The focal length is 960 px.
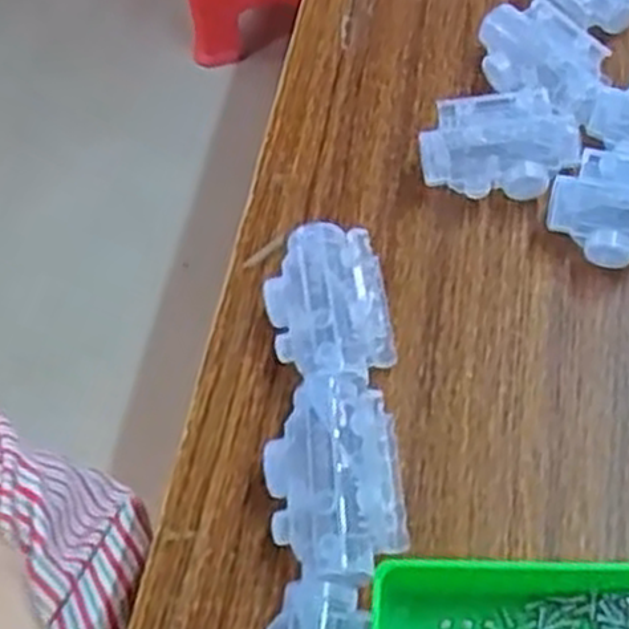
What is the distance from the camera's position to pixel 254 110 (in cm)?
152.5

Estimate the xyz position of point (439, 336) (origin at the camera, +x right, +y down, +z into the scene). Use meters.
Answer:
(0.052, 0.008, 0.395)

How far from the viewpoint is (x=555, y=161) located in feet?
1.323

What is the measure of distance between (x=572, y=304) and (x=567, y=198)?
0.044m

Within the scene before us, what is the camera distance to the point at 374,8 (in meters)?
0.490

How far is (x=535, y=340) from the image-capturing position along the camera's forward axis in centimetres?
38.5

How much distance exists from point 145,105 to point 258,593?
137.3 cm

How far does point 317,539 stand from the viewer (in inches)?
13.40

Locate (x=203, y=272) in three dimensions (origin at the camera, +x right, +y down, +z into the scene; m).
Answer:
(-0.177, -0.074, 1.625)

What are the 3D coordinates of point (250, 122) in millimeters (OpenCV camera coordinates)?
(-101, -307, 1531)

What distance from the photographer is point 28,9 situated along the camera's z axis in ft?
5.366

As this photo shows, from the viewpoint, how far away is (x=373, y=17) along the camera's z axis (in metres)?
0.484

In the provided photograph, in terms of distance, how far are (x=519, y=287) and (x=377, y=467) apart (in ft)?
0.336

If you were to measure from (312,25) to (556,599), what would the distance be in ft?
1.001

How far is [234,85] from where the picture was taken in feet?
5.014

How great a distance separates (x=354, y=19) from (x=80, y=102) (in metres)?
1.259

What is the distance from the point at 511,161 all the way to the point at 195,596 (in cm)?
20.7

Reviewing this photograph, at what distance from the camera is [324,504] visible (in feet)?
1.130
